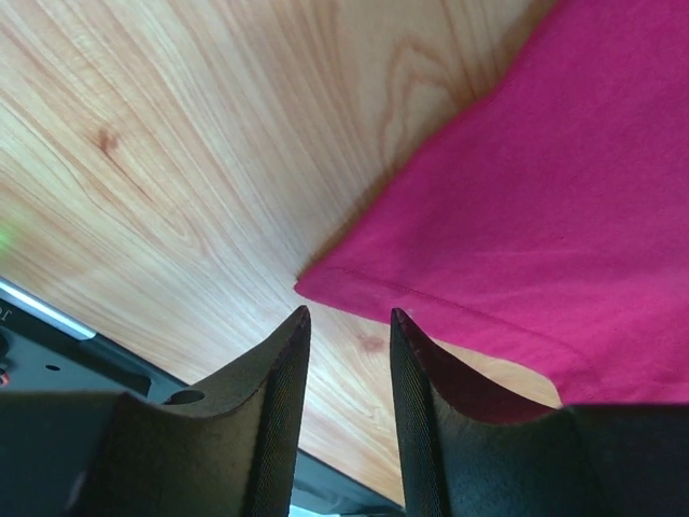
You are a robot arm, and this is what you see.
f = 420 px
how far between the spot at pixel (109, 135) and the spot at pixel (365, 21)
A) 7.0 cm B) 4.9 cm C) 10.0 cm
A) 7.0 cm
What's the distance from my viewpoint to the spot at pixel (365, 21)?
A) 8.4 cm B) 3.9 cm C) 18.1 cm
A) 8.4 cm
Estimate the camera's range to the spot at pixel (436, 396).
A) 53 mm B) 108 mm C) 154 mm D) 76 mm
D) 76 mm
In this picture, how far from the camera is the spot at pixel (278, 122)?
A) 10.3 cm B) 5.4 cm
A) 10.3 cm
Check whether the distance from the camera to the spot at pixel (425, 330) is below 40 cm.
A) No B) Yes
B) Yes
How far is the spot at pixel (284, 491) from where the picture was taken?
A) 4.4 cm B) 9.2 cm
B) 9.2 cm
